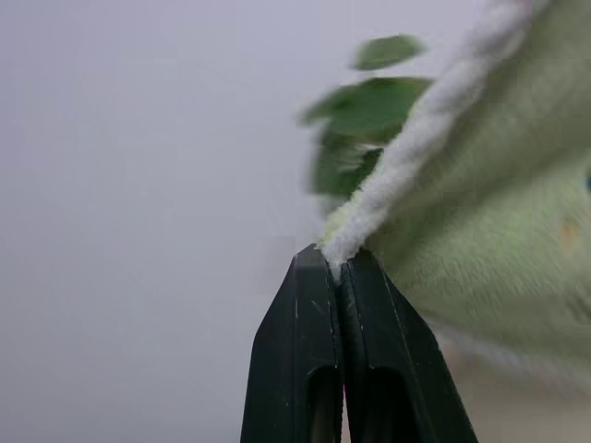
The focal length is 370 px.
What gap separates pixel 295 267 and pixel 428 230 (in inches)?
1.53

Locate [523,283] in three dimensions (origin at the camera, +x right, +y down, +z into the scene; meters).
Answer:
(0.059, 0.016, 0.093)

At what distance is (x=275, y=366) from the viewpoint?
0.061m

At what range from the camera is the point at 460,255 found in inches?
3.78

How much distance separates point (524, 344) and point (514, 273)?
0.022 m

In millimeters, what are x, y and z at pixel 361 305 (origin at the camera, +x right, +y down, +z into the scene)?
(13, 16, 70)

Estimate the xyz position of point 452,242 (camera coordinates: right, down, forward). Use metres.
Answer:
(0.042, 0.005, 0.097)

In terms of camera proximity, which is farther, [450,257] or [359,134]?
[359,134]

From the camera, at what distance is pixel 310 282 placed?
7.5 cm

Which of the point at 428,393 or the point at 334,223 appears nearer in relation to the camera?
the point at 428,393

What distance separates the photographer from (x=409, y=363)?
6.1 centimetres

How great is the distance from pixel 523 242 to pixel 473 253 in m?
0.013

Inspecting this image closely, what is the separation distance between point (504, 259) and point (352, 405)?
57 mm

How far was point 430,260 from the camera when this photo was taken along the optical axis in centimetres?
9.8

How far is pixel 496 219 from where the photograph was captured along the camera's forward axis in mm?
96

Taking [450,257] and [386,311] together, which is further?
[450,257]

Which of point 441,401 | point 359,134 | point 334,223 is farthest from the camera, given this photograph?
point 359,134

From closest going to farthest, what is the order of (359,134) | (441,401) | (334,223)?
(441,401), (334,223), (359,134)

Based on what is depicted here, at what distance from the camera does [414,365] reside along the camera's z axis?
6.1 cm

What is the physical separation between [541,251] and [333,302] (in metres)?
0.061

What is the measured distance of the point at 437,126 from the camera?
0.248 feet

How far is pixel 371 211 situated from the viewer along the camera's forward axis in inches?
3.29
